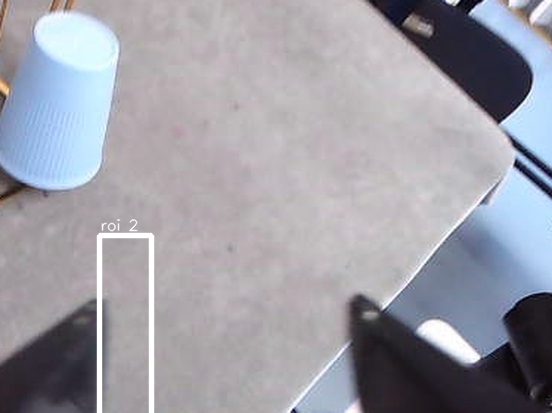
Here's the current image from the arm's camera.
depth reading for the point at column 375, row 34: 94.6 cm
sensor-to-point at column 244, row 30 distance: 80.1 cm
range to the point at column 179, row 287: 54.3 cm
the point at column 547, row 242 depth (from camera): 235.1 cm
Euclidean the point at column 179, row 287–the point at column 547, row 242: 206.2 cm
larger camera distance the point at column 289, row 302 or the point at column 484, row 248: the point at column 484, row 248
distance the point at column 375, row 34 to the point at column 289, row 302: 49.9 cm
